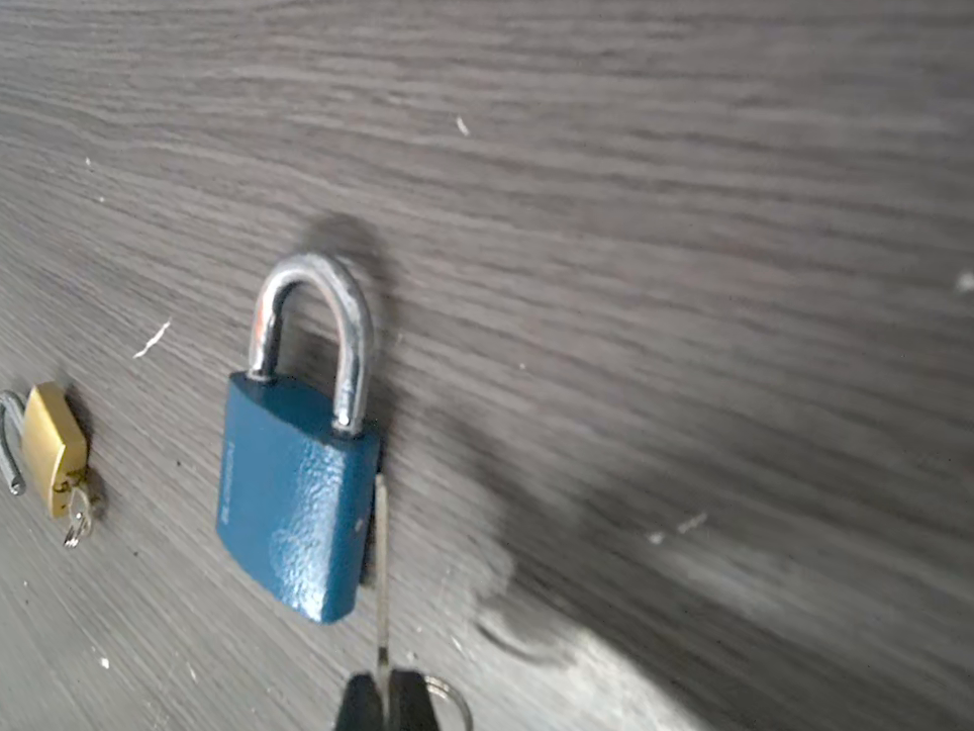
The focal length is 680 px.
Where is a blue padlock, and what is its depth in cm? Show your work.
Location: (304, 453)
Opposite edges: (289, 605), (316, 253)
Span in pixels = sqrt((316 - 289)^2 + (605 - 253)^2) = 353 px
Real span ≈ 6.2 cm
Depth = focal length * real span / span in pixels = 680 * 6.2 / 353 = 11.9 cm
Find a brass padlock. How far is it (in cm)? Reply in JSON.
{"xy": [41, 420], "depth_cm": 21.8}
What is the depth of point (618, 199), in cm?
9.2
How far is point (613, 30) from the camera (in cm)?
9.0
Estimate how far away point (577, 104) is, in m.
0.095
